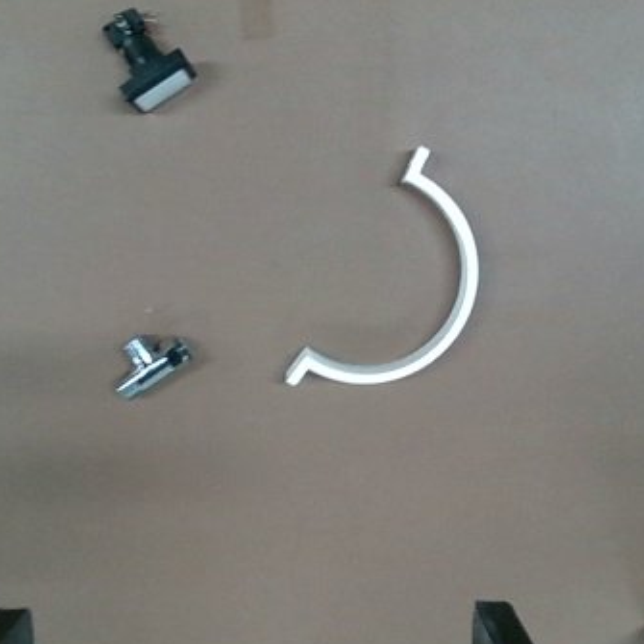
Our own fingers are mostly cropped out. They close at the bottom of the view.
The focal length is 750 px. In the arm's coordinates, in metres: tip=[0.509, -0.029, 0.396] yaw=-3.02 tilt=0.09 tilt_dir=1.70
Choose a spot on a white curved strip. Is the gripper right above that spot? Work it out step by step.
White curved strip: pixel (308, 362)
Going straight down, the gripper lands at: (289, 326)
Gap right in the image ~ 0.013 m
Gap up in the image ~ -0.025 m
Image right, in the arm's axes = (cos(yaw), sin(yaw)) = (cos(-3.02), sin(-3.02)) = (-0.993, -0.121)
Image up, in the arm's axes = (-sin(yaw), cos(yaw)) = (0.121, -0.993)
Move = gap right * image right + gap up * image up = 0.013 * (-0.993, -0.121) + (-0.025) * (0.121, -0.993) = (-0.016, 0.023) m
Goal = tip + move = (0.509, -0.029) + (-0.016, 0.023) = (0.493, -0.006) m
Length of the move = sqrt((-0.016)**2 + 0.023**2) = 0.028 m
Lined up (within 0.02 m)? 0.028 >= 0.02, so no
